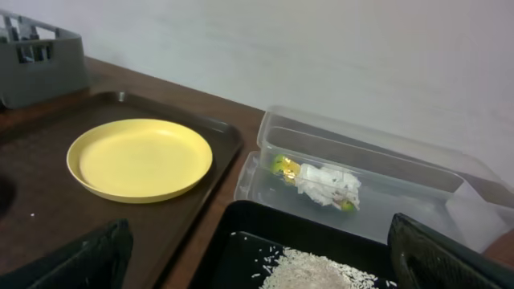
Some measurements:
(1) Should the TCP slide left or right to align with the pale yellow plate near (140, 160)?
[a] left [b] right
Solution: a
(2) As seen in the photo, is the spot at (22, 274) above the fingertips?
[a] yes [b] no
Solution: b
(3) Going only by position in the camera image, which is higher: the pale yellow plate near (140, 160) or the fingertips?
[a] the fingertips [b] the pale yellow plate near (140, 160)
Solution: b
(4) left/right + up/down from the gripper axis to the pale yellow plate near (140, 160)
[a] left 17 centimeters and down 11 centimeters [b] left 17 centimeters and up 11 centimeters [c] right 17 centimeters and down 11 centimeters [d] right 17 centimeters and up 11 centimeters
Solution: a
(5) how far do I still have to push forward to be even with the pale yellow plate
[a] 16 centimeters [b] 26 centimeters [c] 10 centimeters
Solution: b
